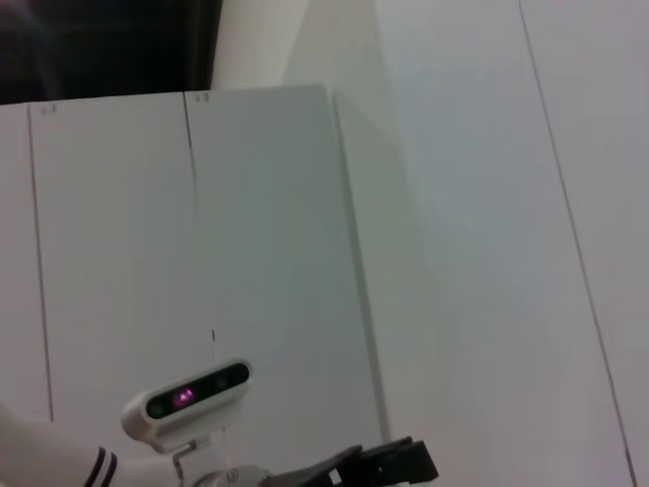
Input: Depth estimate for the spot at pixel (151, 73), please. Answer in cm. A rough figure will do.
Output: ~387 cm
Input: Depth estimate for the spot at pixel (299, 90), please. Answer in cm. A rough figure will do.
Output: ~152 cm
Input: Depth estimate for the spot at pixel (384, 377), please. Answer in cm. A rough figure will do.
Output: ~137 cm
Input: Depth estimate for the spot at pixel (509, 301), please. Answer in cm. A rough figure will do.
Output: ~86 cm
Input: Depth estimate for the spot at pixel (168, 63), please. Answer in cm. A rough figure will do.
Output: ~376 cm
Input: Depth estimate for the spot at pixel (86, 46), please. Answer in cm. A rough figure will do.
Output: ~372 cm
